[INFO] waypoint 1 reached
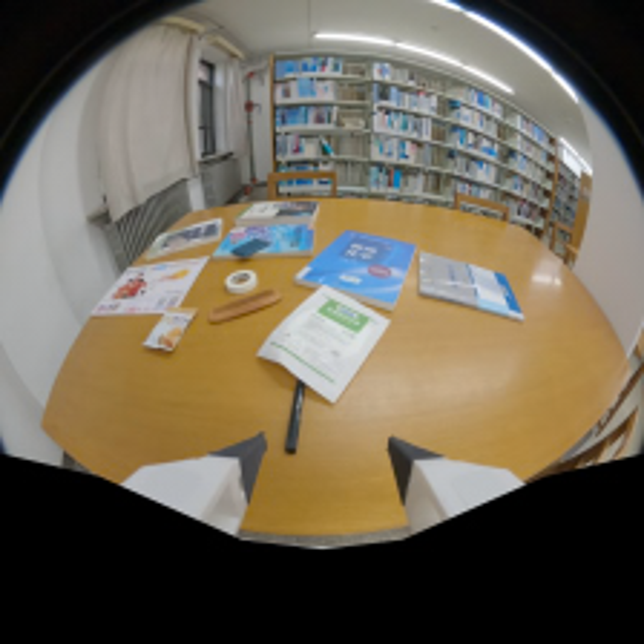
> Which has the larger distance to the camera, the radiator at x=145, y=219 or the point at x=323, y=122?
The point at x=323, y=122
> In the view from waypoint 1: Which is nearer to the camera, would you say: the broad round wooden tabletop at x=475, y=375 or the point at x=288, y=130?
The broad round wooden tabletop at x=475, y=375
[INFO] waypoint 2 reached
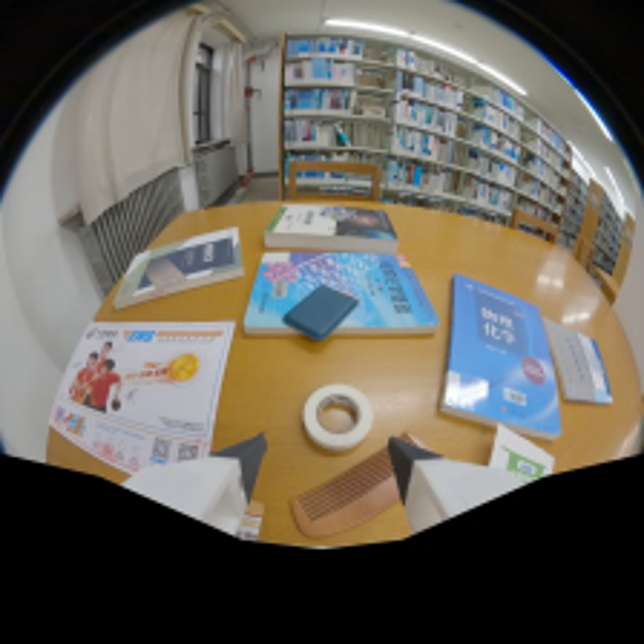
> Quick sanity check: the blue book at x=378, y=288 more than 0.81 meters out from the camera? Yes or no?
No
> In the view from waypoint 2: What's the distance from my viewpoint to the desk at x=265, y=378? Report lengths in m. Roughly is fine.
0.3 meters
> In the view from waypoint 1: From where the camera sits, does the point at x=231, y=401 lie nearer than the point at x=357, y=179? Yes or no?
Yes
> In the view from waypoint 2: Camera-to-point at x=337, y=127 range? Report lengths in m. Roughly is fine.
1.7 meters
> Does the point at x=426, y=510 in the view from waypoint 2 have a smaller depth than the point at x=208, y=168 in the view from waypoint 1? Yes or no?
Yes
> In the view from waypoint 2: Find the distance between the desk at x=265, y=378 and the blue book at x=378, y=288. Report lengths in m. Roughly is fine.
0.2 meters
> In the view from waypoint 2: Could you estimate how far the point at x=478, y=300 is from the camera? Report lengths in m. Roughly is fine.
0.4 meters
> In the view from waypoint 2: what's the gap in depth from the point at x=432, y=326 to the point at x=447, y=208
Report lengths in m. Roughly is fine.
1.9 meters
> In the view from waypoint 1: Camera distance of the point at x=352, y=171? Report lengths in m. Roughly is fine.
2.3 meters
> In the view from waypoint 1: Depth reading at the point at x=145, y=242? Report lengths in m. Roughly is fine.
1.4 meters
